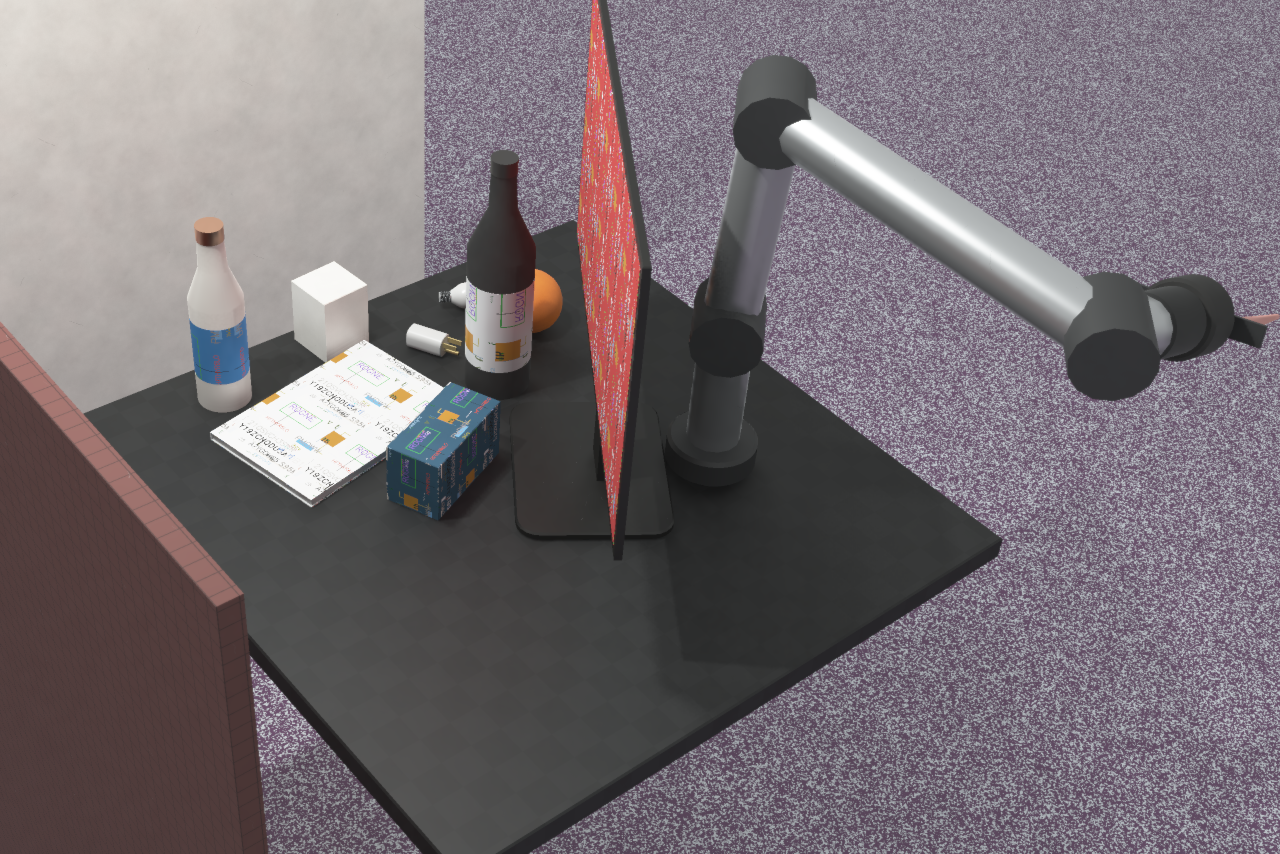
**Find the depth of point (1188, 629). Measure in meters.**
It's roughly 3.04 meters from the lens.

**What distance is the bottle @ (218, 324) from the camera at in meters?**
Somewhere near 1.87 meters.

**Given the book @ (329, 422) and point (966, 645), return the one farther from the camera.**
Point (966, 645), I'd say.

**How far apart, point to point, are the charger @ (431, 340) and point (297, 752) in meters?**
It comes to 0.92 meters.

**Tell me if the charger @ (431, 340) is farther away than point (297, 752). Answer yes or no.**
no

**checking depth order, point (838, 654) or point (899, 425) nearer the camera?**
Point (838, 654) is the nearer one.

